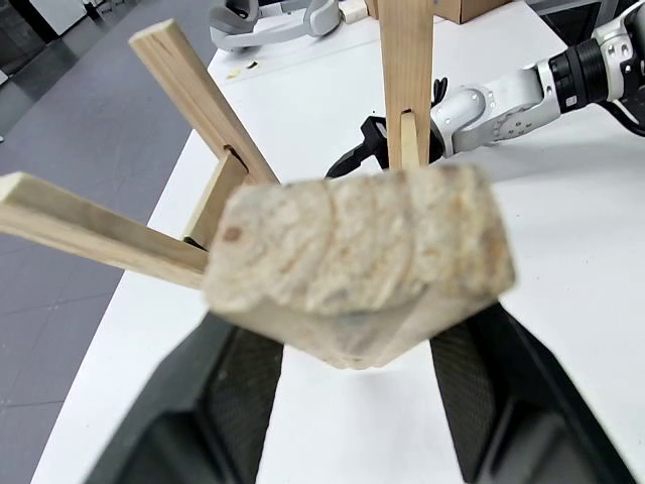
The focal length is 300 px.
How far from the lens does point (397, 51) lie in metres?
0.18

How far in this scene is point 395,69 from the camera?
19.0cm

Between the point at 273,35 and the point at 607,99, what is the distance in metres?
0.67

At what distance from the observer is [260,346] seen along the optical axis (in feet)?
0.24

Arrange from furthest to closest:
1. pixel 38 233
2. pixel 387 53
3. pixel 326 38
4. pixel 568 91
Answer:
1. pixel 326 38
2. pixel 568 91
3. pixel 387 53
4. pixel 38 233

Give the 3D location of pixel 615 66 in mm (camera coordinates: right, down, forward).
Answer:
(235, -165, 255)

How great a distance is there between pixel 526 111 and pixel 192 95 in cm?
30.0

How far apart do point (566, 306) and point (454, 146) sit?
192 millimetres

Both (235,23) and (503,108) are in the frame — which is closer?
(503,108)

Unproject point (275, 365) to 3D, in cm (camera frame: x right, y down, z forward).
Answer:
(-1.8, 3.0, 8.6)

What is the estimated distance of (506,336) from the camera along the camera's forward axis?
0.212ft

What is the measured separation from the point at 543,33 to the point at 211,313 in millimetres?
670

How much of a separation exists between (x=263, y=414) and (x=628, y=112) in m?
0.41

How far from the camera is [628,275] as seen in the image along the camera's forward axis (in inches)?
10.44

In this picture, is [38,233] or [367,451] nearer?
[38,233]

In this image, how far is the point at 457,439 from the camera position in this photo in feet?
0.26

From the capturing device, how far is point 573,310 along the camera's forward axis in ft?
0.86

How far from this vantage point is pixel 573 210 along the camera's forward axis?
311mm

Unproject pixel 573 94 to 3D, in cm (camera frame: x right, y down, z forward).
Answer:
(21.5, -15.1, 28.0)

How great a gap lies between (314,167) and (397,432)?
13.96 inches

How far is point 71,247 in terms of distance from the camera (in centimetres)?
12.7

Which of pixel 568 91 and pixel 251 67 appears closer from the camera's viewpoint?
pixel 568 91

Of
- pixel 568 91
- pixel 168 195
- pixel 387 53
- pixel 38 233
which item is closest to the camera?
pixel 38 233
